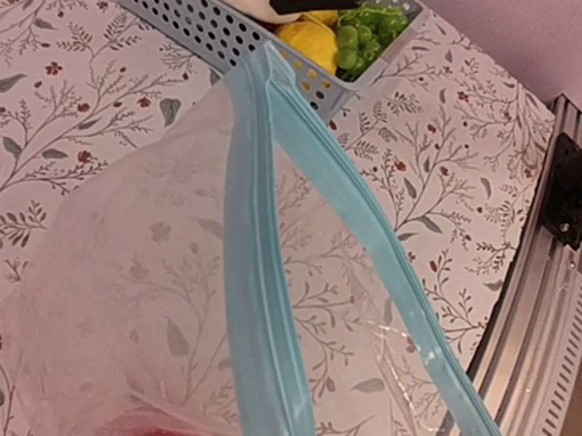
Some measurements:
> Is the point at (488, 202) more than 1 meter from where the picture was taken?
No.
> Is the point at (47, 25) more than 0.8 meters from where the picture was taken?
No.
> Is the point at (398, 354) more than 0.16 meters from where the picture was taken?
Yes.
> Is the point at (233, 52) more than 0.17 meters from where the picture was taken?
Yes.
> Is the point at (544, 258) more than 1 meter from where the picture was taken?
No.
